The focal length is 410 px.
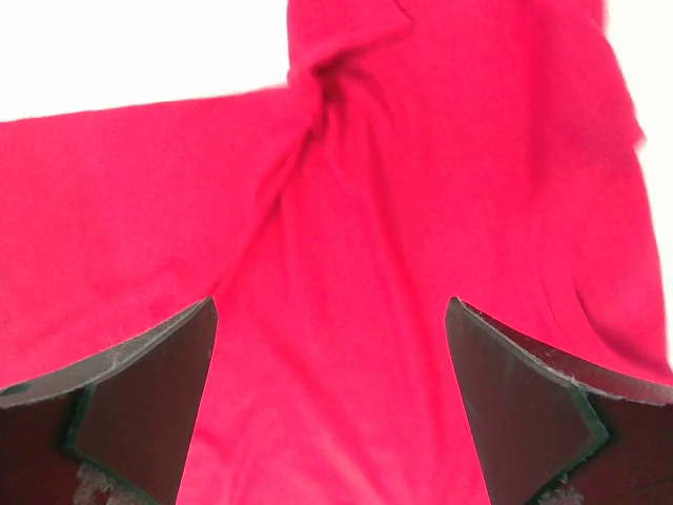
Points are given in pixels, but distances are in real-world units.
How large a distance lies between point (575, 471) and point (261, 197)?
236 mm

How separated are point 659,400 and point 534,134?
210 mm

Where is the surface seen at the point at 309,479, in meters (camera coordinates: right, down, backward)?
(-0.019, 0.171, -0.309)

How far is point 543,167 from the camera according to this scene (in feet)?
0.786

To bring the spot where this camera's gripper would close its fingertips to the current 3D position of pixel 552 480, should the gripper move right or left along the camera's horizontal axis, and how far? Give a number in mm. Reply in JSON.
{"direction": "right", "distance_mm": 44}

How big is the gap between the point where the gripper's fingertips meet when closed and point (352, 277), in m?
0.127

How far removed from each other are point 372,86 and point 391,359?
0.581 feet

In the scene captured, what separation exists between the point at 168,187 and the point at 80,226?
8.1cm

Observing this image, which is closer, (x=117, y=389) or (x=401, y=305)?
(x=117, y=389)

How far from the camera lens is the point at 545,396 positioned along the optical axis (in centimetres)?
8.0

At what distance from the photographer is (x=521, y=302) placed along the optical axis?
25.7 cm

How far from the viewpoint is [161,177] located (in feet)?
0.945

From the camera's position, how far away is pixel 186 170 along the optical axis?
28.3 cm

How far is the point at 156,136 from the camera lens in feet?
0.930

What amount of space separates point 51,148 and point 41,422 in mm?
308

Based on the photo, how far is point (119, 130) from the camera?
28.8 centimetres

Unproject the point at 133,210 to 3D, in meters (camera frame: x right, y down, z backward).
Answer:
(-0.146, -0.031, -0.297)

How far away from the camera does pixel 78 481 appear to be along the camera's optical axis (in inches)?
2.79

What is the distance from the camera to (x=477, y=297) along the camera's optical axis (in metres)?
0.262

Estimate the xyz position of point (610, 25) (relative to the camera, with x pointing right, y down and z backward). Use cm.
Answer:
(15.2, -12.5, -22.4)

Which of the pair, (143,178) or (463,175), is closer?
(463,175)

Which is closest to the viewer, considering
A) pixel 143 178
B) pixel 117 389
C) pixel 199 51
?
pixel 117 389

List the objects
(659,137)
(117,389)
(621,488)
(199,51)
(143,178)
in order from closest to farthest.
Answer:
(621,488), (117,389), (659,137), (199,51), (143,178)

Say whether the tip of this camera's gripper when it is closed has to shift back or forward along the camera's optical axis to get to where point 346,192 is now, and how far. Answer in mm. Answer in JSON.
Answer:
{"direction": "forward", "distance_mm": 116}

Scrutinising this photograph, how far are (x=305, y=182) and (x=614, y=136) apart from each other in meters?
0.182

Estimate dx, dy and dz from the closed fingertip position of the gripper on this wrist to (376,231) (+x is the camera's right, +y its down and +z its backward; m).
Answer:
(0.029, -0.035, -0.116)

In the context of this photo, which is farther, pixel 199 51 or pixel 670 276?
pixel 199 51
